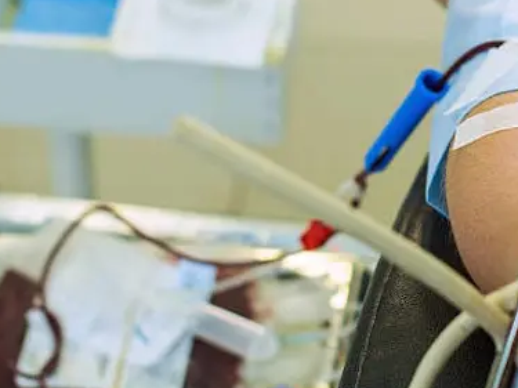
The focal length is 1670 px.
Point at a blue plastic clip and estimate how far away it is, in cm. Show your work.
Position in the image: (405, 119)
Edges: (368, 171), (439, 72)
Span in the image = √((439 − 368)² + (171 − 72)²) = 122 px
True span ≈ 6.3 cm
Distance = focal length × true span ÷ span in the image = 1670 × 6.3 ÷ 122 = 86.2 cm
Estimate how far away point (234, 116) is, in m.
1.102
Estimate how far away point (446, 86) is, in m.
0.868
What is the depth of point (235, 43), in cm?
108.6
